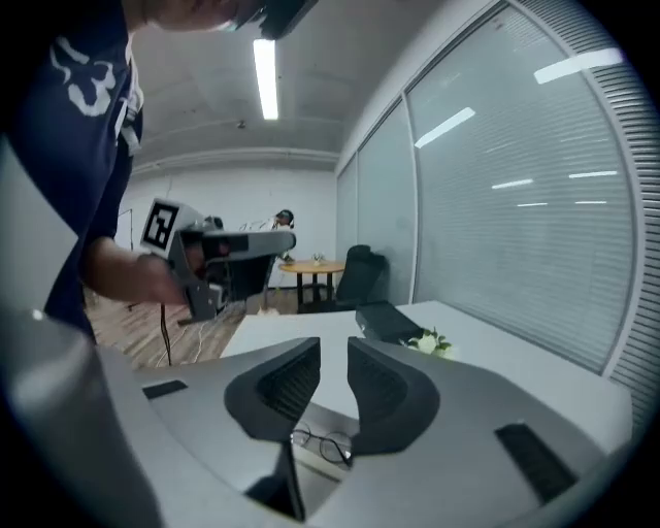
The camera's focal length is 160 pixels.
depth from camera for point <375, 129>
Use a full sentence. The z-distance from the camera to point <375, 129> is 4.6 ft.
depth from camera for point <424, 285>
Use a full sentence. The z-distance from the camera to point <424, 285> is 3.2 ft.
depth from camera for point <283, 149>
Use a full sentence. The z-distance from the camera to point <283, 149> is 8.0 ft.
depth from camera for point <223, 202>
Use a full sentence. The z-distance from the camera to point <223, 202> is 9.4 ft.
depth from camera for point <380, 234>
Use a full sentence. The z-distance from the camera to point <380, 234> is 5.0 ft.
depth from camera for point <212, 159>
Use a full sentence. The z-distance from the camera to point <212, 159> is 8.1 ft.
